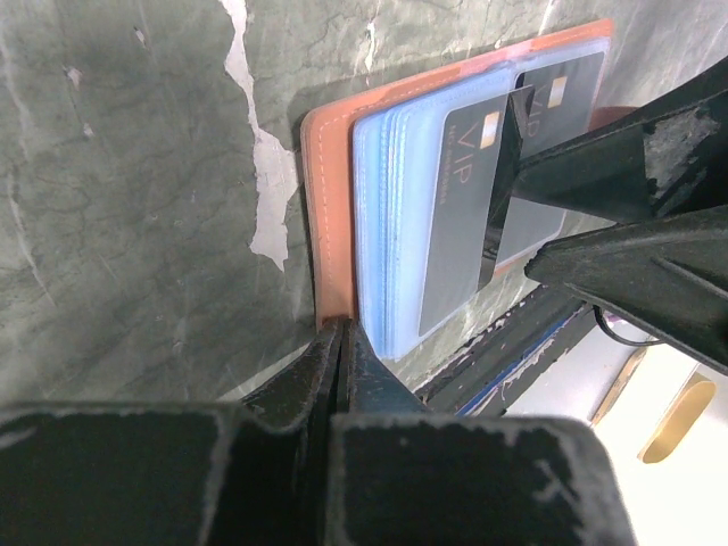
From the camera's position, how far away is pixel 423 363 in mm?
218

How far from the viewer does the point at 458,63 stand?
0.444ft

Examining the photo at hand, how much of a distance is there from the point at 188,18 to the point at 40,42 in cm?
2.5

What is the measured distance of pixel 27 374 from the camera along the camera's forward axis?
3.66 inches

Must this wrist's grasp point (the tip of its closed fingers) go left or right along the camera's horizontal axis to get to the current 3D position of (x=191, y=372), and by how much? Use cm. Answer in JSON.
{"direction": "left", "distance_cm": 4.8}

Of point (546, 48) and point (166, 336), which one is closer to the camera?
point (166, 336)

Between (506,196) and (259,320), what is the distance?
105mm

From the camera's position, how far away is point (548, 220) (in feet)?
0.692

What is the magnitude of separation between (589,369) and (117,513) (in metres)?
0.586

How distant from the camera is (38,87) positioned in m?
0.073

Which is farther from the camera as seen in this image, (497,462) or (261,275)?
(261,275)

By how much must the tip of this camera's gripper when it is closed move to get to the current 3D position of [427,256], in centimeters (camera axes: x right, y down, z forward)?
(2.0, -2.5, 0.1)

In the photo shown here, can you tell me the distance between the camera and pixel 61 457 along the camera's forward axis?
0.106ft

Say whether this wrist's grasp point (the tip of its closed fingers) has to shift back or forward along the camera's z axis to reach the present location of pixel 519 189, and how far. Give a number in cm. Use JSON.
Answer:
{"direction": "forward", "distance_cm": 2.7}

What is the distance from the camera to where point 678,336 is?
0.148 metres

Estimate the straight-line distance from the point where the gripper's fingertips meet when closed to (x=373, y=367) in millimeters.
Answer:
49

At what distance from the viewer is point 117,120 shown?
83 mm

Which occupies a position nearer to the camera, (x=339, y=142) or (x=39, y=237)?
(x=39, y=237)

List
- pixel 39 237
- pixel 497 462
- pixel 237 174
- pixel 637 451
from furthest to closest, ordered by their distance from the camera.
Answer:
pixel 637 451 > pixel 237 174 > pixel 39 237 > pixel 497 462

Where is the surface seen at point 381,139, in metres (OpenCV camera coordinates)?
(0.005, -0.036, 0.117)

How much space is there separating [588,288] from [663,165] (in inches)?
2.29

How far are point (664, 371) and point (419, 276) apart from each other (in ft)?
2.648

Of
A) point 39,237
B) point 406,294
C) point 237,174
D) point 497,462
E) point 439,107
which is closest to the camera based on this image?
point 497,462

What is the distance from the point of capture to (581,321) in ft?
1.216

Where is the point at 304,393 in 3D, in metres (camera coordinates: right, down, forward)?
(-0.011, 0.023, 0.086)

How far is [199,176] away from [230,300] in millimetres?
36

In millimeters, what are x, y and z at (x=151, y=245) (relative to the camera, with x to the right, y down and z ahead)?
(-47, -7, 98)
